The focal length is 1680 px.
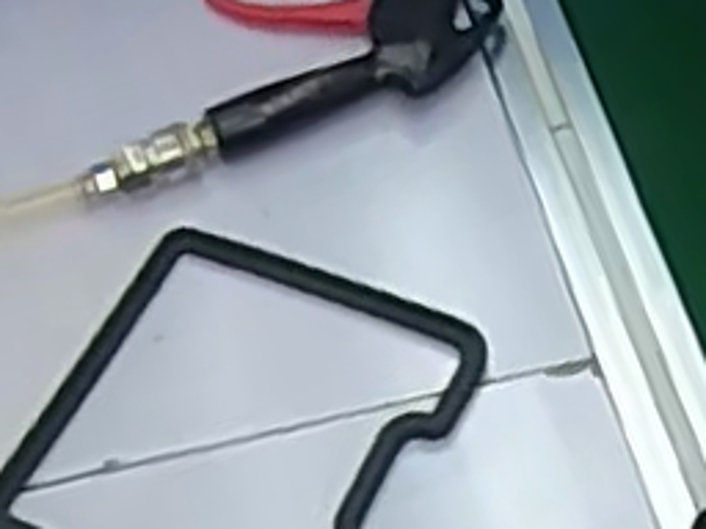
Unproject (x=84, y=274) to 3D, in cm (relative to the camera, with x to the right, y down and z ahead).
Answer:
(-11.0, 0.4, 69.4)

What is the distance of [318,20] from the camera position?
28.64 inches

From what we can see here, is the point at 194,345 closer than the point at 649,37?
Yes

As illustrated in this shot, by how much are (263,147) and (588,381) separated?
180mm

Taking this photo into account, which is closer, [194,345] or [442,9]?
[194,345]

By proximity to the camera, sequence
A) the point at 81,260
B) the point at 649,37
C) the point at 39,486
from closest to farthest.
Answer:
the point at 39,486 → the point at 81,260 → the point at 649,37

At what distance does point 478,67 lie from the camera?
0.71 metres

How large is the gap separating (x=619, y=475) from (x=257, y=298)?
0.16 m

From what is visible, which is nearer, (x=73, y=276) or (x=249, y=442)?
(x=249, y=442)

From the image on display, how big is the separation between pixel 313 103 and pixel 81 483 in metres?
0.19

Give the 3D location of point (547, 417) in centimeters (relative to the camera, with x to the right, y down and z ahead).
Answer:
(7.1, 5.6, 61.6)

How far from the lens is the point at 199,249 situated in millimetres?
675

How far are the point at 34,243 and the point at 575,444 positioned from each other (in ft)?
0.77

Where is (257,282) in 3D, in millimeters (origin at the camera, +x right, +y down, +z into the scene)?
(-37, 7, 665)

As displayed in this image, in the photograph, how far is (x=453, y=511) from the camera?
605 millimetres

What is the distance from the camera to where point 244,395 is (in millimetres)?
630

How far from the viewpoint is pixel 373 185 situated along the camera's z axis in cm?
72.3

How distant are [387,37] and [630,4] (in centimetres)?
22.2

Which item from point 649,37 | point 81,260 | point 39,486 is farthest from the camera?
point 649,37

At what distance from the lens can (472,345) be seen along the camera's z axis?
0.64 m

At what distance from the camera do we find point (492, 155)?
72.1cm

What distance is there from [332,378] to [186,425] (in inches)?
2.23

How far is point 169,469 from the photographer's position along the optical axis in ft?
2.05
